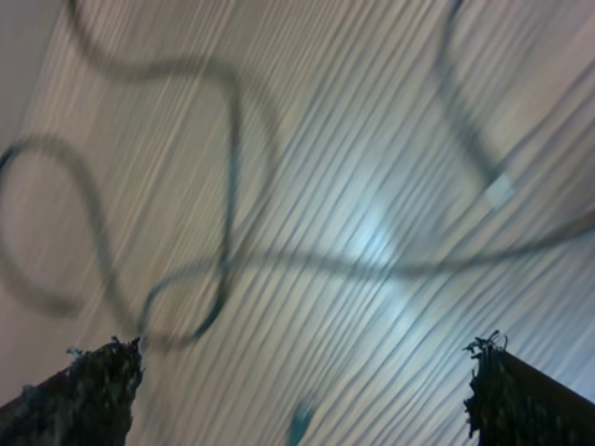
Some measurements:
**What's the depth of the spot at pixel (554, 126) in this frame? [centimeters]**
About 21.7 centimeters.

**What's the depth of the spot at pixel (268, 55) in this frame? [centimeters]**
About 28.4 centimeters.

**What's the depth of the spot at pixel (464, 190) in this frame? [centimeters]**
About 23.7 centimeters.

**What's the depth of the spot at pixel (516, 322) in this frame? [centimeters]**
About 23.0 centimeters.

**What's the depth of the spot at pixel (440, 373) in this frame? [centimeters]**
About 24.8 centimeters.

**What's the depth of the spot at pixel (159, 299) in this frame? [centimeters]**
About 33.4 centimeters.

